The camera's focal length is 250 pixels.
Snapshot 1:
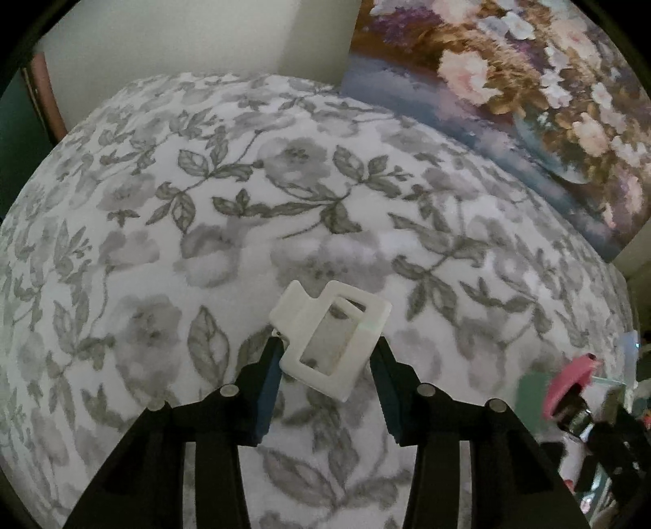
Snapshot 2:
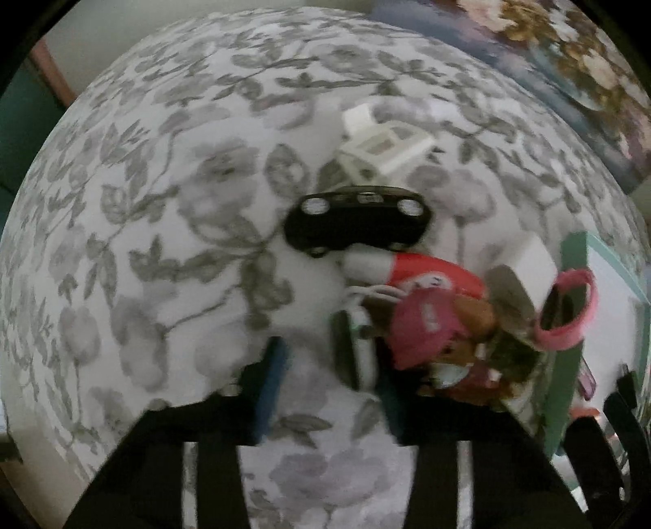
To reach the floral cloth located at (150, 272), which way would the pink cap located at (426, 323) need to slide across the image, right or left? left
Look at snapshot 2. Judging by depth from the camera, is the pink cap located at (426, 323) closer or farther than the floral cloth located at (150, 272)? closer
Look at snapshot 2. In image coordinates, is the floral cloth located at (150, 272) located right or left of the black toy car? left
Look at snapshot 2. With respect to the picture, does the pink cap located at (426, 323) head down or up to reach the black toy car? up
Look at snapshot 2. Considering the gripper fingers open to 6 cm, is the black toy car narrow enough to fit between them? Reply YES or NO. YES
